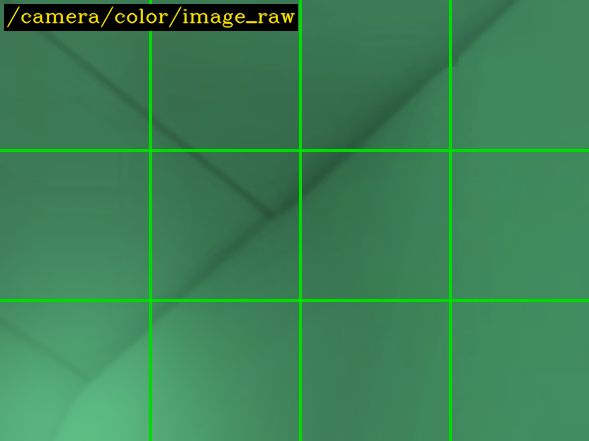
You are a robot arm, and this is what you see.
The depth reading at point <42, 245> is 114.9 centimetres.
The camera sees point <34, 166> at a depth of 108.6 centimetres.
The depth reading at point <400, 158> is 84.8 centimetres.
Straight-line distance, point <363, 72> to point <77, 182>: 35.1 centimetres.
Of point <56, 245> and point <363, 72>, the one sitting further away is point <56, 245>.
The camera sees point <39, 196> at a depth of 110.8 centimetres.
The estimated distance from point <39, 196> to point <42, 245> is 7.0 centimetres.
